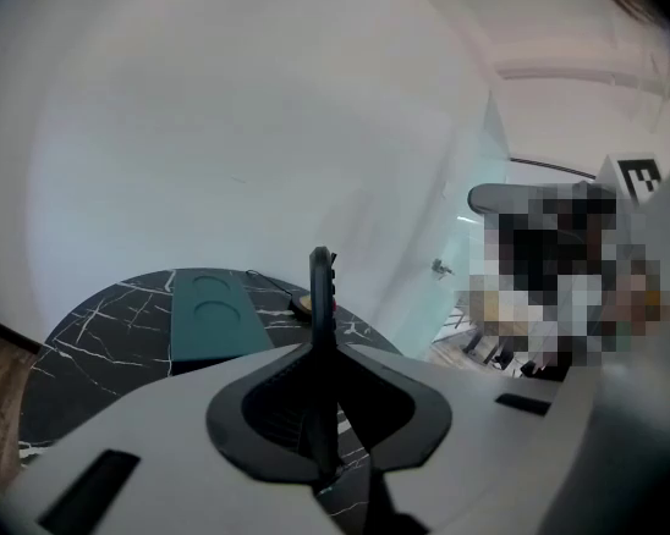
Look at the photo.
Which one's further back, the container at pixel 215,315 or the surface at 158,163?

the surface at 158,163

Work out how far the surface at 416,307 is from the camera's viewpoint. Give it in m.

1.297 meters

Which is nearer to the camera, would you say: the surface at 298,342 or the surface at 395,172?

the surface at 298,342

When you look at this photo, can you tell me which of the two, the surface at 462,164 or the surface at 355,192, is positioned farther away from the camera that took it?

the surface at 462,164

Tell me the distance between the camera and the surface at 424,200. Give it in m.

0.907 meters

